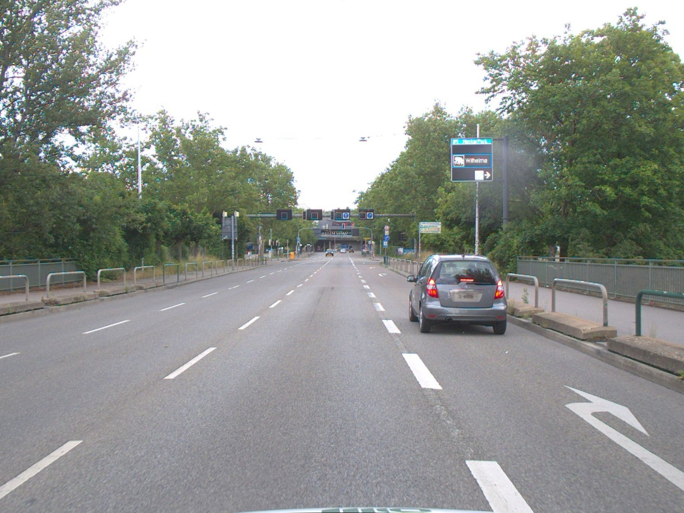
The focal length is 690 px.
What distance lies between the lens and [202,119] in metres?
68.7

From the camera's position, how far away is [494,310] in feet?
43.7

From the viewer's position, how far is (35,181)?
2910 cm

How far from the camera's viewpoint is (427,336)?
13.3 meters

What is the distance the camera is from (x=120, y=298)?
2559cm

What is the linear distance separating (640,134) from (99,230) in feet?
85.8

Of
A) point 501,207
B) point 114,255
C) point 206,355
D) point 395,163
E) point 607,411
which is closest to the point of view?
point 607,411

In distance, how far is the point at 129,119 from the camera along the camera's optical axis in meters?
32.6

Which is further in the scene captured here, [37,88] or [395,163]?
[395,163]

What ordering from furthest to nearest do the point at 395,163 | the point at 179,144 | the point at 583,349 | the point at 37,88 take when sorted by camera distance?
the point at 395,163
the point at 179,144
the point at 37,88
the point at 583,349

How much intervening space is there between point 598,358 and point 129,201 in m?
27.5

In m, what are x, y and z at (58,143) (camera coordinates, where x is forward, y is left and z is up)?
(29.90, 12.30, 4.66)

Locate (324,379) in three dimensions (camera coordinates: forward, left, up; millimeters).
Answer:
(8652, 215, -1474)

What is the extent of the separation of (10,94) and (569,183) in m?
24.3

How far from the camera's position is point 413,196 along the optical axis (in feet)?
243

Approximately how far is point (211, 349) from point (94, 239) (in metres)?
25.9

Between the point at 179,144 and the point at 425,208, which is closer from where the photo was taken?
the point at 179,144

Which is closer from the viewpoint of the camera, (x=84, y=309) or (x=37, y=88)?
(x=84, y=309)

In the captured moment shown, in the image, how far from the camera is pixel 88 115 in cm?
2943

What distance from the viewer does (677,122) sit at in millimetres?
31951

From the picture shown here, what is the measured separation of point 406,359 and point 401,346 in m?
1.54

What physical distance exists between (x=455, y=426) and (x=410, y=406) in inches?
30.6

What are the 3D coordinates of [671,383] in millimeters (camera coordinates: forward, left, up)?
(8669, -4128, -1517)
